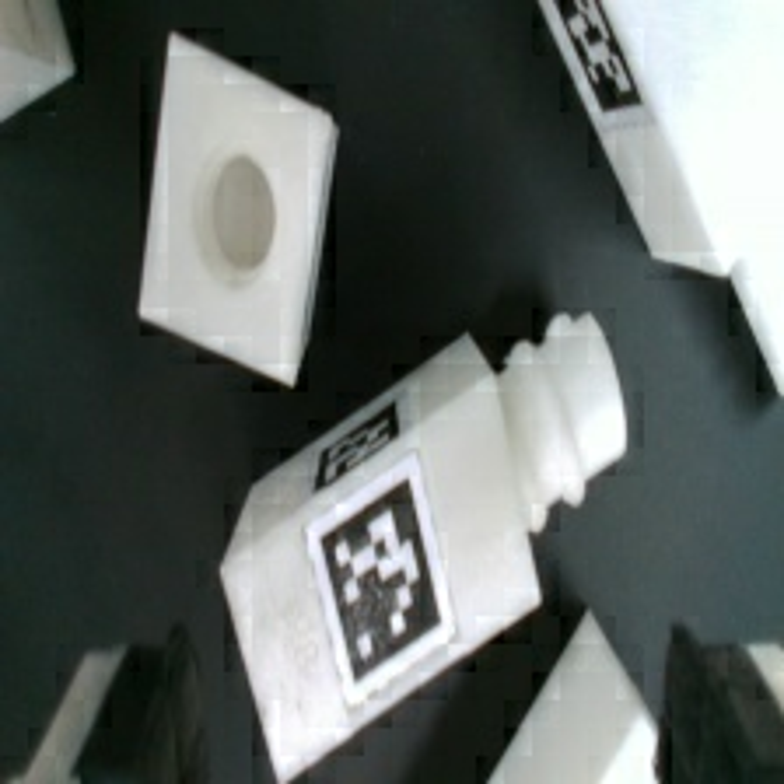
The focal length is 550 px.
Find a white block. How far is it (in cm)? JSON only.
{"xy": [243, 166], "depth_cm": 11.4}
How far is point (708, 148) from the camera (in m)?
0.11
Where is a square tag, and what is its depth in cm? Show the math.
Location: (379, 572)
Edge pixels: (318, 594), (438, 566)
Apparent span = √((438 - 318)² + (594 - 566)²) = 123 px
Actual span ≈ 2.5 cm
Distance from the camera = focal length · actual span / apparent span = 550 · 2.5 / 123 = 11.2 cm
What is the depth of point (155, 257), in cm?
10.5
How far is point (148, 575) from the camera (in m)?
0.14
